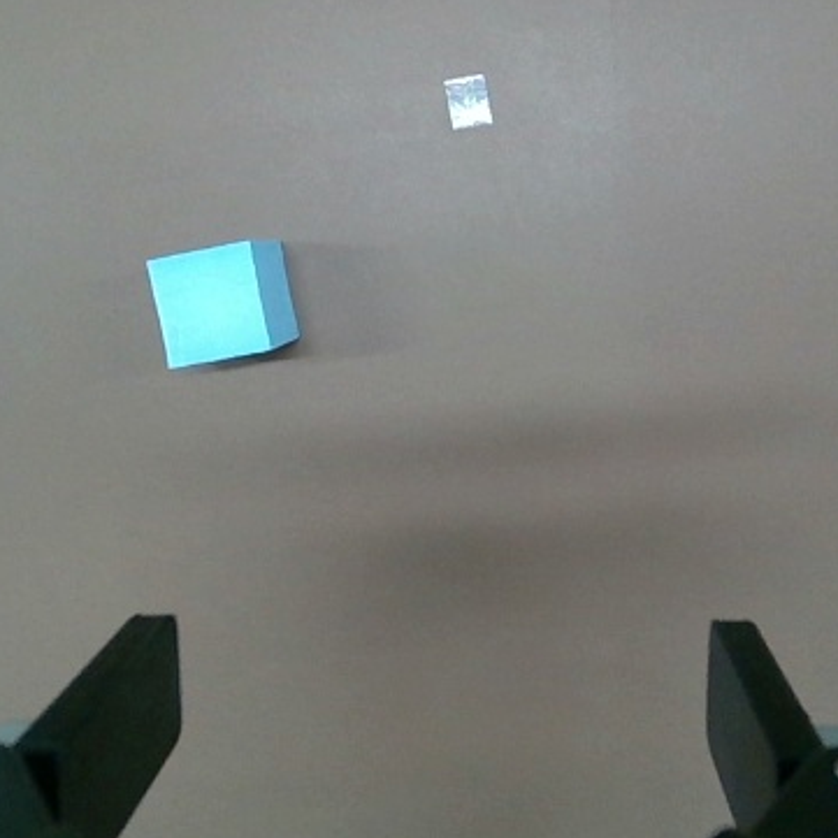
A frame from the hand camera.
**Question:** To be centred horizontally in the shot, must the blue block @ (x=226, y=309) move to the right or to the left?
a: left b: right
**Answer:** b: right

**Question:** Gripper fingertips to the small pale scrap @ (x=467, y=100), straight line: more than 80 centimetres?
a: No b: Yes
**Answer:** a: No

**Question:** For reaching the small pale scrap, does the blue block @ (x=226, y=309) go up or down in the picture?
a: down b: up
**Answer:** b: up

